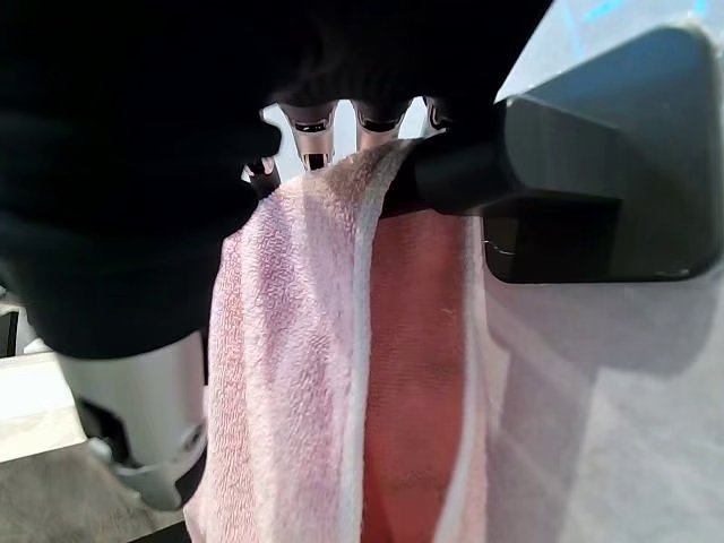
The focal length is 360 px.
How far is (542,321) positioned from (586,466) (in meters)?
0.07

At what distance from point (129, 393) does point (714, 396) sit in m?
0.18

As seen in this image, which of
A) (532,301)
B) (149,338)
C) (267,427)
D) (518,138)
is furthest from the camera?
(532,301)

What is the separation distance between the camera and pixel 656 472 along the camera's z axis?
0.452 feet

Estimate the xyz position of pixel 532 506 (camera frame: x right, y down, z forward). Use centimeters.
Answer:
(9.3, 10.8, 17.8)

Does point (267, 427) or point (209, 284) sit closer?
point (209, 284)

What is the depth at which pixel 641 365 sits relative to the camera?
142 mm

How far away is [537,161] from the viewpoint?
9.6cm

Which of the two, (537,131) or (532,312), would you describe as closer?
(537,131)

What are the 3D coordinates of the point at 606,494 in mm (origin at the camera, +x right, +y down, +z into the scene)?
(112, 88, 152)

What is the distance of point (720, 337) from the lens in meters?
0.12

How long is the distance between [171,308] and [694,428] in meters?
0.18

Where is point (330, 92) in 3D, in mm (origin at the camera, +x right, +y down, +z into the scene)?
(-3, -46, 84)

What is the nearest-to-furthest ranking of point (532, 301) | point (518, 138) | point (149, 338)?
point (149, 338) → point (518, 138) → point (532, 301)

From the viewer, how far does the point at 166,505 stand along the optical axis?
0.266 feet

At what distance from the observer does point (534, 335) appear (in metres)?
0.17

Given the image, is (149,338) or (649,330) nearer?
(149,338)

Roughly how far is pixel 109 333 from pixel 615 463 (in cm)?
18.9

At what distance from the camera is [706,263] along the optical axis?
0.12 m

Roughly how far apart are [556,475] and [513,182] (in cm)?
15.0

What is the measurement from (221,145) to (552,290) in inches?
6.40

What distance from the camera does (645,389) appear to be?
141 mm

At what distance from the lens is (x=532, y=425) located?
178 millimetres
